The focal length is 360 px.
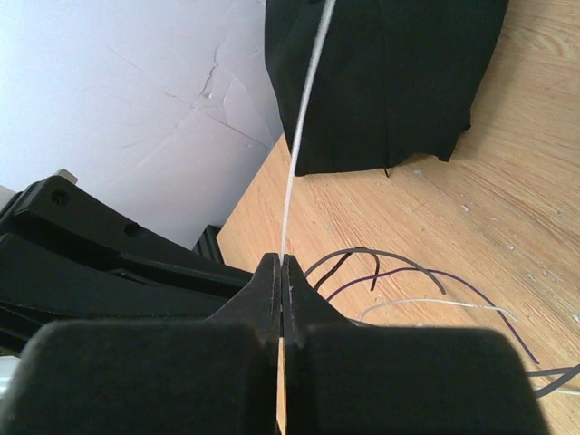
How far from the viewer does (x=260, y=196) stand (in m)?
0.599

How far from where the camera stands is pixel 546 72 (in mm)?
292

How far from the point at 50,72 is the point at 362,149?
0.445m

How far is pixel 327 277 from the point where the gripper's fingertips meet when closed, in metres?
0.279

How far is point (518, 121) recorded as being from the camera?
297mm

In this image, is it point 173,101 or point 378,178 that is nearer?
point 378,178

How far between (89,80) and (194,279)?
491mm

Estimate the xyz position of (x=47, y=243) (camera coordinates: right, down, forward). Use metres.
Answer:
(-0.106, 0.010, 0.153)

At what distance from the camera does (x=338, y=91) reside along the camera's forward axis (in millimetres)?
398

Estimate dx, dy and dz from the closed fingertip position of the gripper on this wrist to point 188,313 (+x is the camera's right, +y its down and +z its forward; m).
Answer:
(-0.038, 0.022, 0.002)

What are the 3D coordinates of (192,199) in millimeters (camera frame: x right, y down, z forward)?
(-192, -38, 687)

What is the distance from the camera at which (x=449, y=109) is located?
0.321 metres

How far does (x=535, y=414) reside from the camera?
0.097ft

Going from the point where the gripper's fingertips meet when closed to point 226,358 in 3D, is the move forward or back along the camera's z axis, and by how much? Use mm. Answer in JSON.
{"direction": "back", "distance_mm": 114}

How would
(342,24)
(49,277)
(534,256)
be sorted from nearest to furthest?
(49,277), (534,256), (342,24)

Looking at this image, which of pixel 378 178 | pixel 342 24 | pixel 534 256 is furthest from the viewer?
pixel 378 178

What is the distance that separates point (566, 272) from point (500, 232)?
0.053 m

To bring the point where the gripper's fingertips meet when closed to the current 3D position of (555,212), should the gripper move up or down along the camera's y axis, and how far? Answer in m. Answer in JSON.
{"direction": "up", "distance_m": 0.023}

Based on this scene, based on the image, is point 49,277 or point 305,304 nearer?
point 305,304

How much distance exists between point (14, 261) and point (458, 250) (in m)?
0.302

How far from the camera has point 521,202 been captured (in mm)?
277

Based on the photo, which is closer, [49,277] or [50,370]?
[50,370]

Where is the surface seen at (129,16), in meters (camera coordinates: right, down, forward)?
(-0.227, -0.282, 0.490)

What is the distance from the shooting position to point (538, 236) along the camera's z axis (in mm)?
260

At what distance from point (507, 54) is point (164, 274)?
350mm

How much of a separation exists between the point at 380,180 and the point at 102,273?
1.034ft

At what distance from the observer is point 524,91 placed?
301mm
